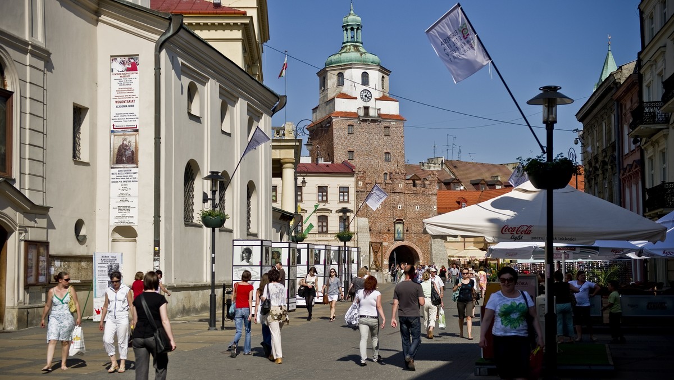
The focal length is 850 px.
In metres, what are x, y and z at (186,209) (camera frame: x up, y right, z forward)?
(-0.65, -5.04, 28.27)

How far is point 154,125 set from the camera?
25156 mm

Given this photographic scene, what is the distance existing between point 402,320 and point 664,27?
77.1ft

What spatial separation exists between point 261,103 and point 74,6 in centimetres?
1365

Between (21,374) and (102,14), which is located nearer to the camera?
(21,374)

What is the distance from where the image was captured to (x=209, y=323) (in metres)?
22.0

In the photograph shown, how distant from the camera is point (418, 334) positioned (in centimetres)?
1418

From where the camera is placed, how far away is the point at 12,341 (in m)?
18.2

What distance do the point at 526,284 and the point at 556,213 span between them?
189 centimetres

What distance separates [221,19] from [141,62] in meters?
10.9

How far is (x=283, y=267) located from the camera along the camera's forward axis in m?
29.7

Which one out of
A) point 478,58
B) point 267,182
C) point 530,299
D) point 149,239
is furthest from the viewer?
point 267,182

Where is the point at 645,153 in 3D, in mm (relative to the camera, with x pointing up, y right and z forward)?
(1704, 14296, 39156)

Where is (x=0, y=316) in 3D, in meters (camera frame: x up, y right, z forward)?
(-3.05, -8.14, 20.47)

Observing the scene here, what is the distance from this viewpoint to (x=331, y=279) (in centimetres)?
2853

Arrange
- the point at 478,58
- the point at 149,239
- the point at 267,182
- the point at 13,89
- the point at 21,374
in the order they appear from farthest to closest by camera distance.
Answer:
the point at 267,182, the point at 149,239, the point at 13,89, the point at 478,58, the point at 21,374

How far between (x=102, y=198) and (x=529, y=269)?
30964 millimetres

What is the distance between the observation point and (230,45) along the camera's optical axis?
36.2 meters

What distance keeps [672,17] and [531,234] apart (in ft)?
70.5

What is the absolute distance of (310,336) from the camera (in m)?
20.7

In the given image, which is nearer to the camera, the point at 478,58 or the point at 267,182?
the point at 478,58

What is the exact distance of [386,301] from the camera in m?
41.2

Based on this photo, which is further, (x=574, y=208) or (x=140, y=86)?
(x=140, y=86)
